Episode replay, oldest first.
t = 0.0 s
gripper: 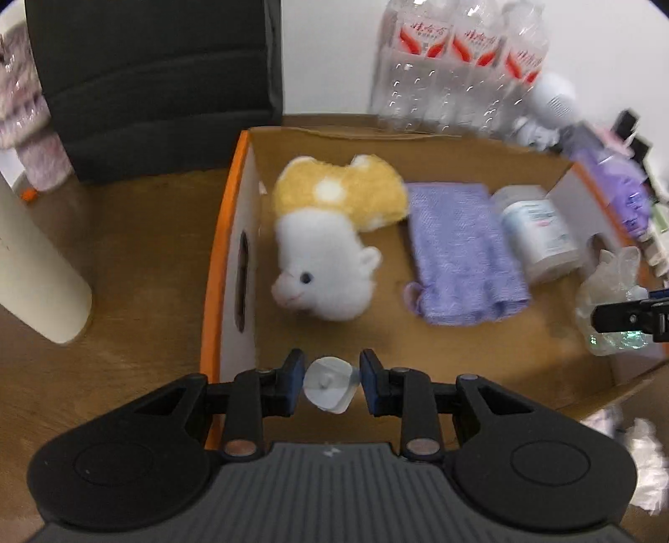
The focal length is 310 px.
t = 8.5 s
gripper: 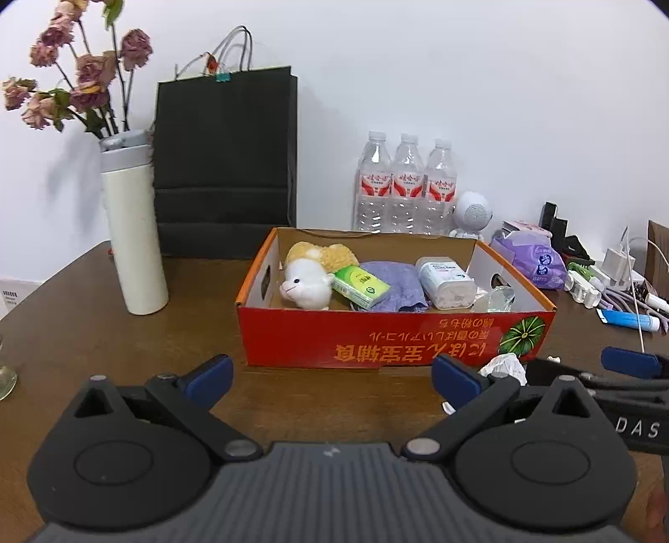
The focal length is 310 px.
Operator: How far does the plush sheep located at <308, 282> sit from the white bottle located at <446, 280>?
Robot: 7.0 inches
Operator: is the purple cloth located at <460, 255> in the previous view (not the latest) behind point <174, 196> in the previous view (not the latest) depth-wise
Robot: no
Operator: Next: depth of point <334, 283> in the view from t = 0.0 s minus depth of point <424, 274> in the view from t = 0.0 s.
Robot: -1.3 inches
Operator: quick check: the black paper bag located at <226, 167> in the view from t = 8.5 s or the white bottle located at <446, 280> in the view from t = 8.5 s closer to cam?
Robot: the white bottle
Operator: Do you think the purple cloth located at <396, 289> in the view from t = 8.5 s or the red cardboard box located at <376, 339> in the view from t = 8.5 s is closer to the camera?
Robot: the red cardboard box
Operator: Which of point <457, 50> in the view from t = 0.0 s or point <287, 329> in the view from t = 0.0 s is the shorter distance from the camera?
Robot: point <287, 329> in the view from t = 0.0 s
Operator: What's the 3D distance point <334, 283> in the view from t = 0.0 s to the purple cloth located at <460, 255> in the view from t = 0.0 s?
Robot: 3.9 inches
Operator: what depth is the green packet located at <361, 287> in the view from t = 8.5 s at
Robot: 14.8 inches
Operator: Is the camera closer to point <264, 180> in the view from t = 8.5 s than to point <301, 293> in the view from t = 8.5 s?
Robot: no
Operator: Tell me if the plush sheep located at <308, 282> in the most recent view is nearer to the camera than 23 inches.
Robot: yes
